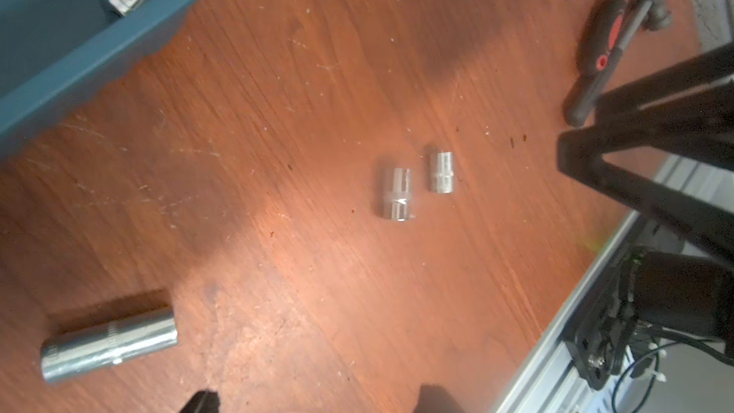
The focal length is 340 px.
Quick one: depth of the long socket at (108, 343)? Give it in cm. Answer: 13.5 cm
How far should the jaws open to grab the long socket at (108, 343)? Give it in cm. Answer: 1.6 cm
